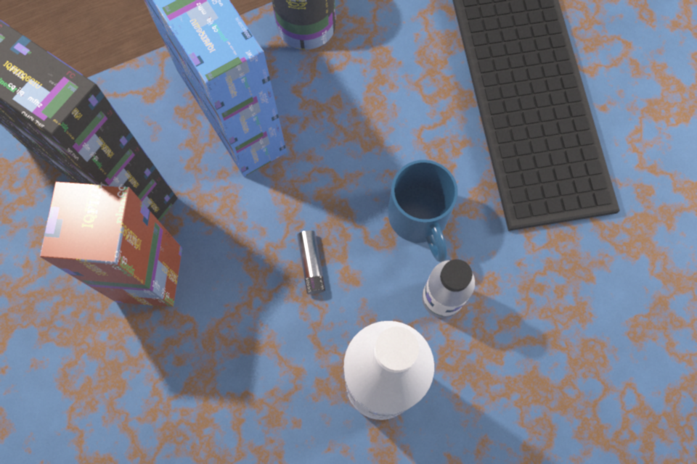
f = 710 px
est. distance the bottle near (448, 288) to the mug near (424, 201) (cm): 16.6
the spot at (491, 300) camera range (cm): 79.8
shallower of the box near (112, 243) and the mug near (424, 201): box
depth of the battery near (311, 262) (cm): 79.1
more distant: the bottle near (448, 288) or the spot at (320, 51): spot at (320, 51)
